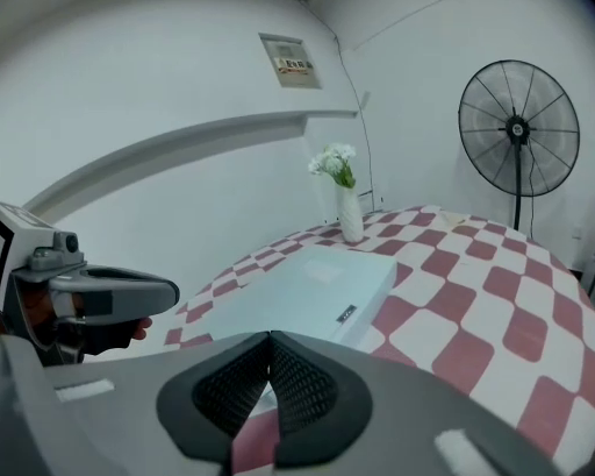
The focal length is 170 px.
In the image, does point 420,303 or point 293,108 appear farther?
point 293,108

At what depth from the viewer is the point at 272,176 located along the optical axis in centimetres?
124.5

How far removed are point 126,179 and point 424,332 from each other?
134.5cm

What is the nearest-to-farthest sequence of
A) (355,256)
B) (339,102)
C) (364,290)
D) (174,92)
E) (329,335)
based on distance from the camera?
(329,335)
(364,290)
(355,256)
(174,92)
(339,102)

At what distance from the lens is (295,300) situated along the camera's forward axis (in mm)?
283

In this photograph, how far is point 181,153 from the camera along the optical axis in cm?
88.1

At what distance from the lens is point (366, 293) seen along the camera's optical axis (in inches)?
10.17

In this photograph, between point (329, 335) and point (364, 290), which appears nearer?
point (329, 335)

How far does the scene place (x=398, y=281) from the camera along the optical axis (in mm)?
342

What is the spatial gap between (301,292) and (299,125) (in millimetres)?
1450

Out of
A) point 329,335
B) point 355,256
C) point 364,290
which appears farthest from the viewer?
point 355,256

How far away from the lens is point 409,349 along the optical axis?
0.662 feet

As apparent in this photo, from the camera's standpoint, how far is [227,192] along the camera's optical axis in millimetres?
1071

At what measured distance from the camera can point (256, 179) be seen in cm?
117.6

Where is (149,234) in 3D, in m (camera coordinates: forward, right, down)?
(0.817, -0.861, -0.029)

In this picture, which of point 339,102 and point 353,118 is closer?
point 339,102

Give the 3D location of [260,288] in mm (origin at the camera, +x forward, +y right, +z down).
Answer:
(355, -76, 106)

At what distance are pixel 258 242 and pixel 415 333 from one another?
3.657 ft

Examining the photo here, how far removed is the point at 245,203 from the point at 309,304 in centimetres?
101.6

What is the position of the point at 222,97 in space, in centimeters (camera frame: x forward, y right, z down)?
(83.2, -41.3, -84.7)

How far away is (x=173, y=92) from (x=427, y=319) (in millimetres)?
1347

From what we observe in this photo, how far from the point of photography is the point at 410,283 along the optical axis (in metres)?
0.322

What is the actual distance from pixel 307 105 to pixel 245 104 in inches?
19.53
